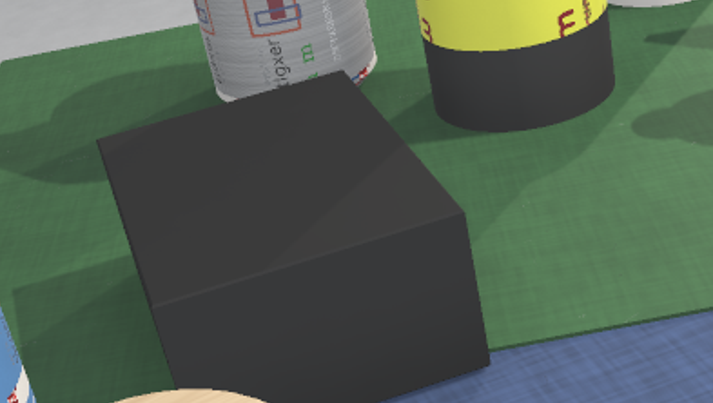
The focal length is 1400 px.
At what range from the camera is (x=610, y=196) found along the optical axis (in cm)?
56.8

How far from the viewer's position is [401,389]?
0.470 metres

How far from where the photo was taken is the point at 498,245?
0.550 m

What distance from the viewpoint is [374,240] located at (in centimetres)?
44.5

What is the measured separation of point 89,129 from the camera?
74.2 centimetres

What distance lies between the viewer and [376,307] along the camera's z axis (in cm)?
45.4

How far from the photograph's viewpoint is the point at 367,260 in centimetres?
44.7

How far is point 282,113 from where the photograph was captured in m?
0.549

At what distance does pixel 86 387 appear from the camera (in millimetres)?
515
